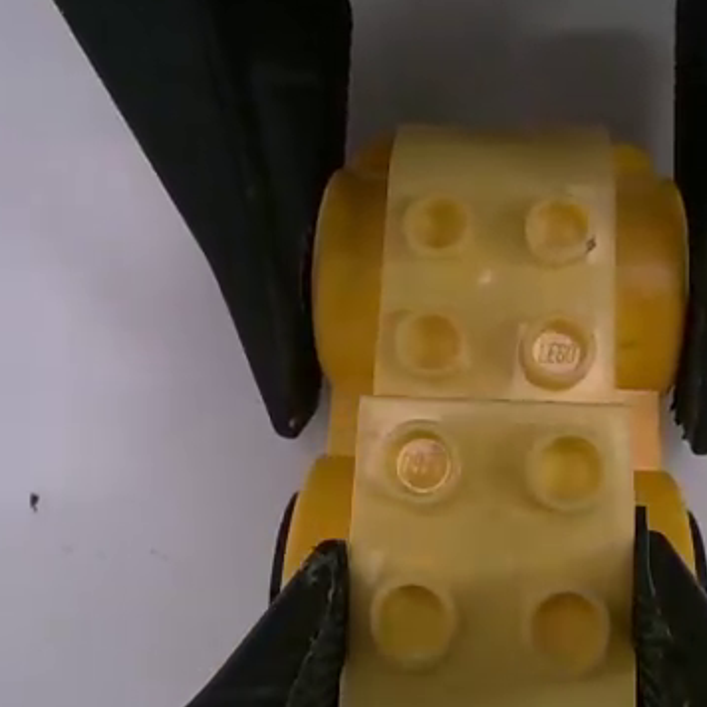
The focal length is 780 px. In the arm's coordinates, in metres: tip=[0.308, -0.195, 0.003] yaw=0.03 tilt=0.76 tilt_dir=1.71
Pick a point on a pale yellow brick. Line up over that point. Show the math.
Pale yellow brick: pixel (495, 678)
Spot straight below the gripper: (488, 577)
Gap right in the picture ≈ 0.006 m
Gap up in the picture ≈ -0.006 m
Picture right, in the arm's axes = (cos(yaw), sin(yaw)) = (cos(0.03), sin(0.03)) = (1.000, 0.030)
Picture up, in the arm's axes = (-sin(yaw), cos(yaw)) = (-0.030, 1.000)
Move = gap right × picture right + gap up × picture up = 0.006 × (1.000, 0.030) + (-0.006) × (-0.030, 1.000) = (0.006, -0.006) m
Target = tip + move = (0.308, -0.195) + (0.006, -0.006) = (0.314, -0.201) m
Length of the move = √(0.006² + (-0.006)²) = 0.008 m
Lined up to begin with (within 0.02 m)? 0.008 < 0.02, so yes
